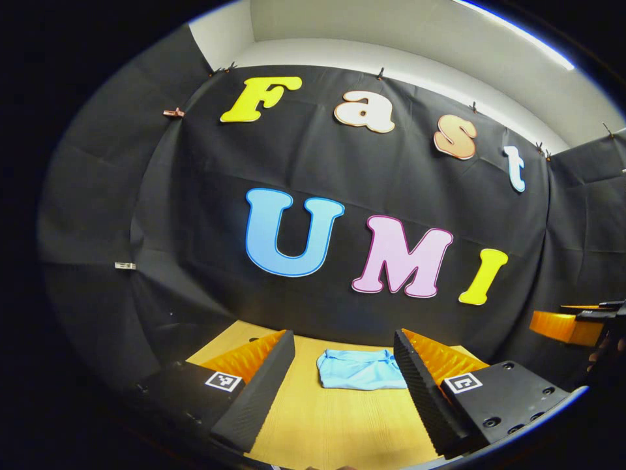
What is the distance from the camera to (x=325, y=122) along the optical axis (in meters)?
0.700

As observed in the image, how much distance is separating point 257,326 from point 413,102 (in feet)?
4.338

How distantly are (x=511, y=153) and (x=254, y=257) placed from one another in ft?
4.156

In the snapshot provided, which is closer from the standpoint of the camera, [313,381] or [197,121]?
[313,381]

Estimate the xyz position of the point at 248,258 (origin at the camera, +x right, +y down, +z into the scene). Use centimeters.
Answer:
(-23.1, 9.3, 72.3)

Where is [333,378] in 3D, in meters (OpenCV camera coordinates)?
(0.038, 0.515, 0.520)

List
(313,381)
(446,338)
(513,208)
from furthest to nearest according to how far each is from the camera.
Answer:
1. (446,338)
2. (513,208)
3. (313,381)

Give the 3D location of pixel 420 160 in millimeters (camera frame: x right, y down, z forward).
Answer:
(393, -328, 676)

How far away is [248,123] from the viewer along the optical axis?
70.6 centimetres

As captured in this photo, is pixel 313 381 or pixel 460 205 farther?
pixel 460 205

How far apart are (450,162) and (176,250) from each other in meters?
1.152

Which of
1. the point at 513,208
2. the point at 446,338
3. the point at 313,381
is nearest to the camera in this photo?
the point at 313,381

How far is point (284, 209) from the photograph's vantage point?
706mm

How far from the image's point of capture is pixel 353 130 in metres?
0.698

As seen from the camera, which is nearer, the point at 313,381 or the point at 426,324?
the point at 313,381

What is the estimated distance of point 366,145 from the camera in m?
0.696

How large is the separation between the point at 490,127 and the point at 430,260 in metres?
0.841

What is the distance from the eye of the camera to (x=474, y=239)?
654 mm

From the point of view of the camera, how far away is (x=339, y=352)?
2.298 feet

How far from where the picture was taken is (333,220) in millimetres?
699

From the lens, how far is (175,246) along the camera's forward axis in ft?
2.350

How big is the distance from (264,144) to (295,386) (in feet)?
2.998

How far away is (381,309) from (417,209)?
447 millimetres
